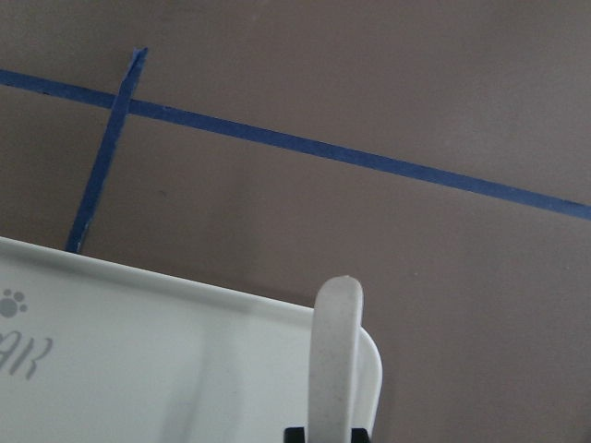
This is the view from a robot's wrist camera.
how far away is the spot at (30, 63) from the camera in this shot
Around 27.5 cm
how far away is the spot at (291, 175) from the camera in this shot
Around 27.7 cm
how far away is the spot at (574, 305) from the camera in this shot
Around 27.8 cm
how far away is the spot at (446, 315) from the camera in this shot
Around 26.9 cm
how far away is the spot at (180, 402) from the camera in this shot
Around 24.3 cm
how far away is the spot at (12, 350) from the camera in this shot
Around 24.0 cm
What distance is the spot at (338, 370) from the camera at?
Around 14.4 cm
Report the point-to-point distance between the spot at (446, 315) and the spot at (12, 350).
Around 25.5 cm
